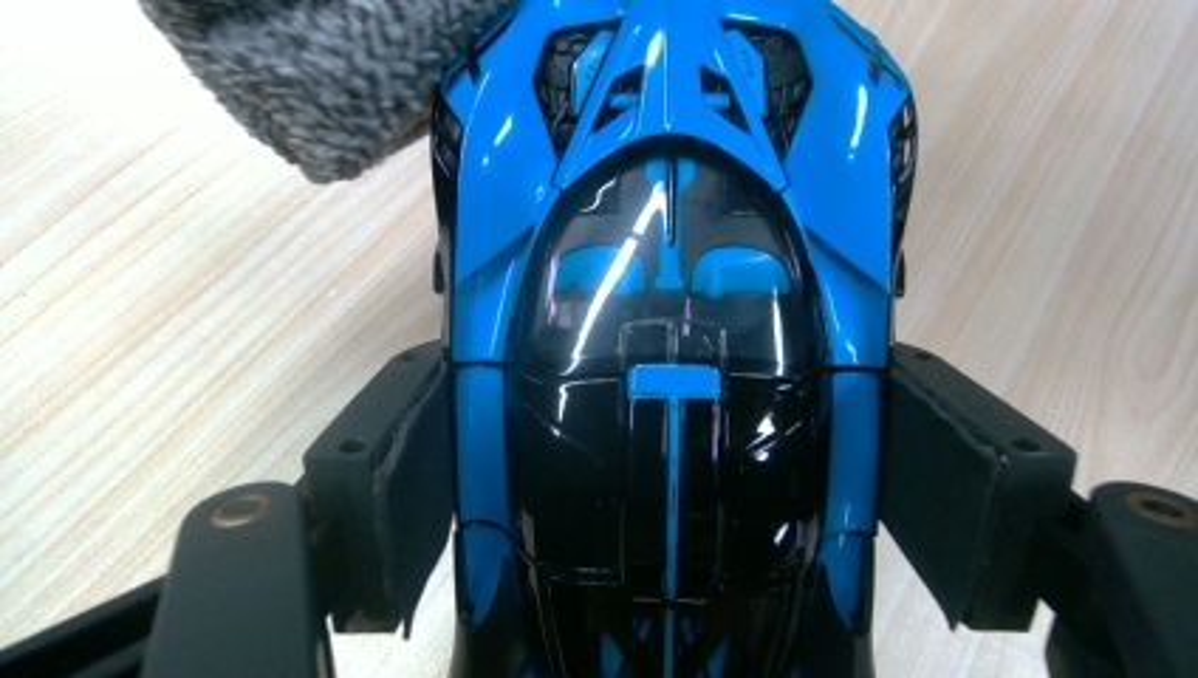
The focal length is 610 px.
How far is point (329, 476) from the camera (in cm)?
6.1
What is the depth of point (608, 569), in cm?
7.2
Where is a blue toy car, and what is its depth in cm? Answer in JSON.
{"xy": [676, 137], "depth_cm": 7.7}
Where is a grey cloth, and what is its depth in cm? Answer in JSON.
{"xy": [317, 69], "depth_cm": 7.6}
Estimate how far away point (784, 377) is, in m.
0.073
